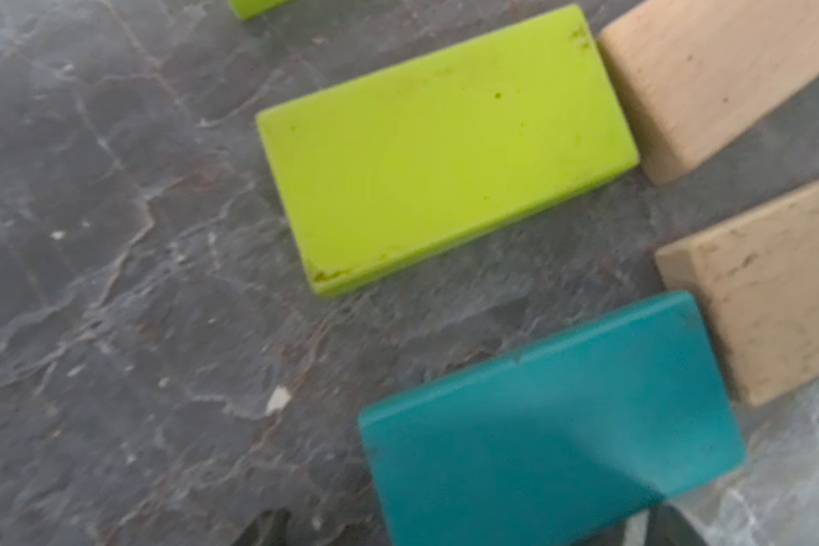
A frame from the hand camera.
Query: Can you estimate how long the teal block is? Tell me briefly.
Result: 6.1 centimetres, roughly.
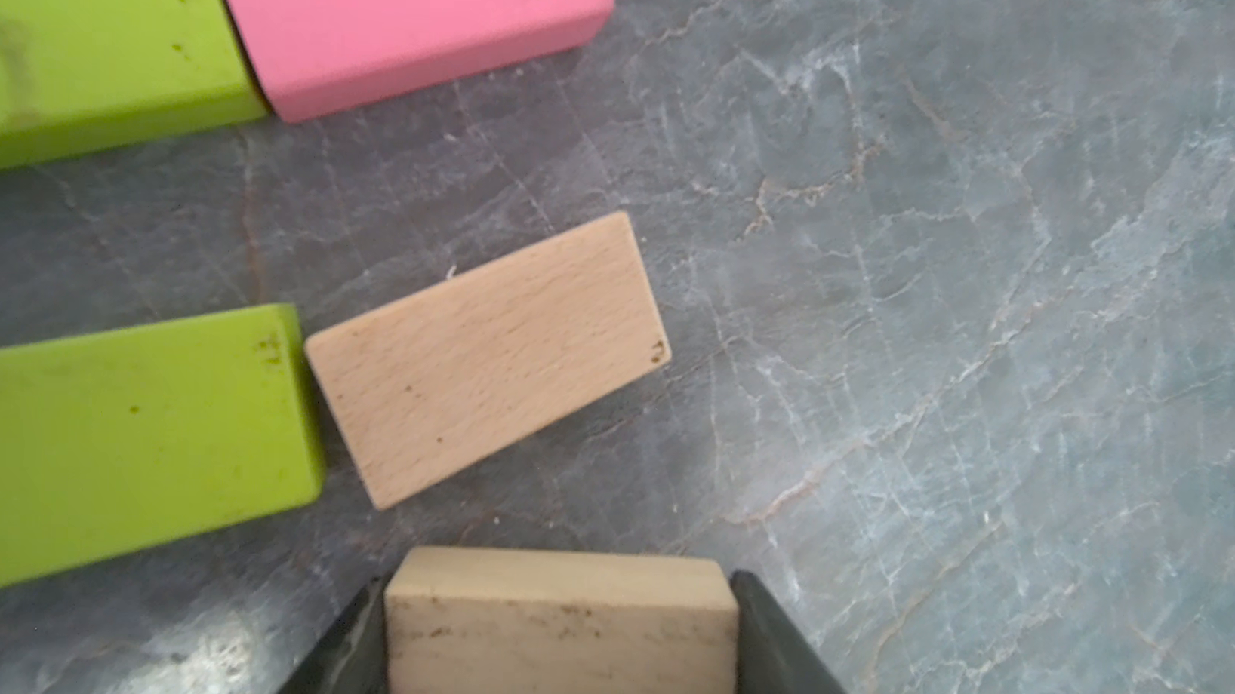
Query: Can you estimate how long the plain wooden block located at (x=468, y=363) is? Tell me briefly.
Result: 5.8 centimetres, roughly.
